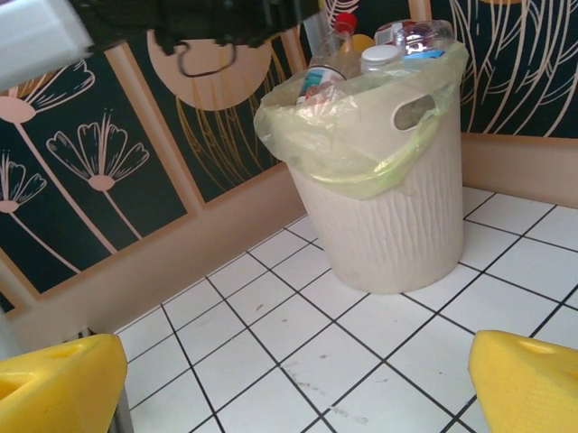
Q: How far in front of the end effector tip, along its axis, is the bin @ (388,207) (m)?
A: 0.323m
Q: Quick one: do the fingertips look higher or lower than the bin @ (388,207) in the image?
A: lower
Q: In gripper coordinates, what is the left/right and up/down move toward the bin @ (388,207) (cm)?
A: right 11.7cm, down 10.5cm
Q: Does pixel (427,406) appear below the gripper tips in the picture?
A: yes
